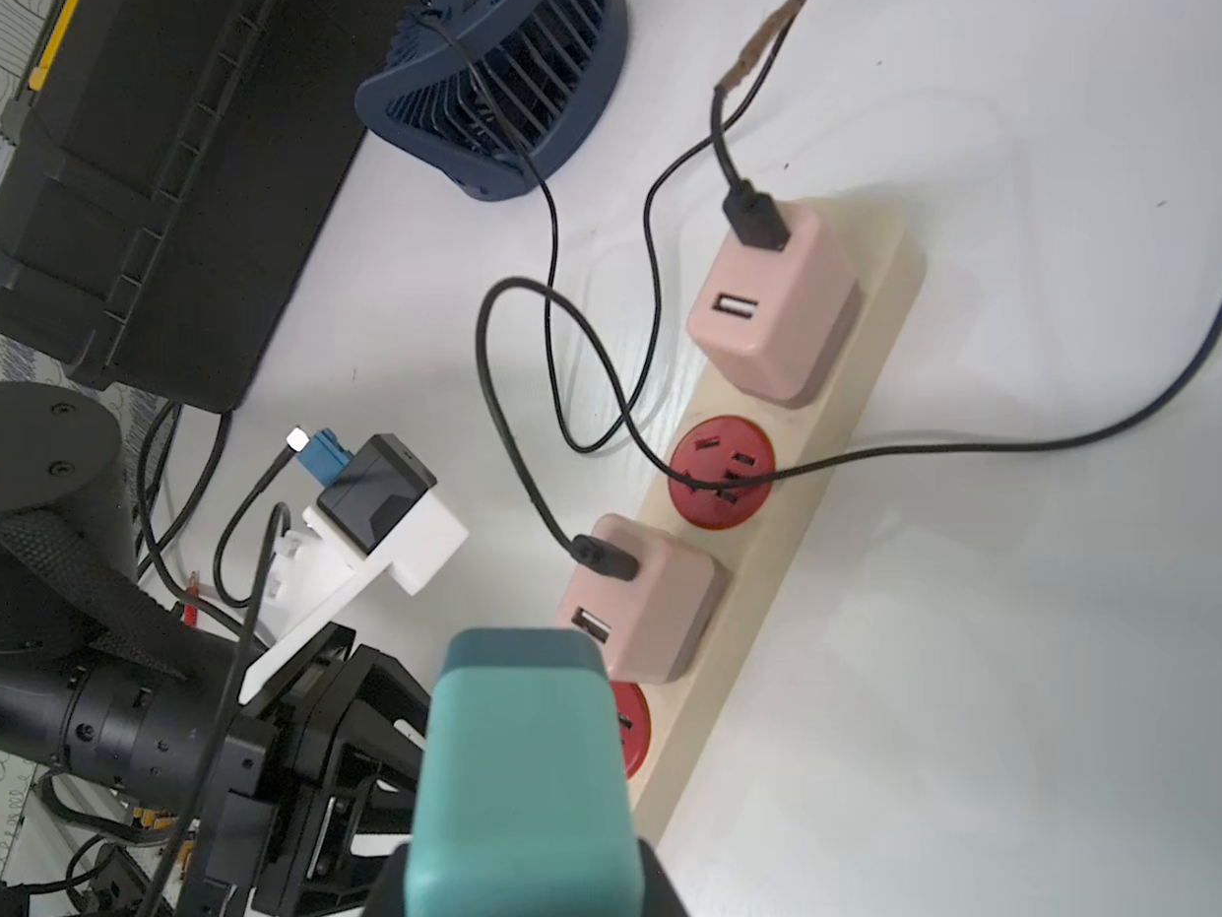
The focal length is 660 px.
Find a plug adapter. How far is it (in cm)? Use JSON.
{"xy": [770, 320], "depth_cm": 19.7}
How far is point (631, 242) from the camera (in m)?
0.322
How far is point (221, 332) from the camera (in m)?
0.504
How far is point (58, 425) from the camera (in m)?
0.210
